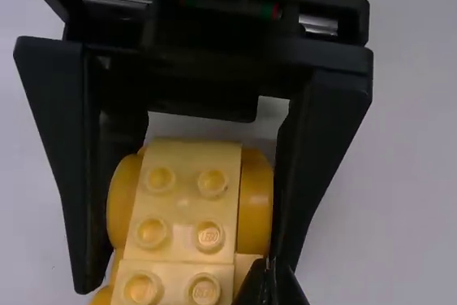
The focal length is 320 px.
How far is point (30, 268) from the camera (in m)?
0.131
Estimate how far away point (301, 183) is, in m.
0.098
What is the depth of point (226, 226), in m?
0.095
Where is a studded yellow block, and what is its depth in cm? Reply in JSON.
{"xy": [184, 214], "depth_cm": 9.5}
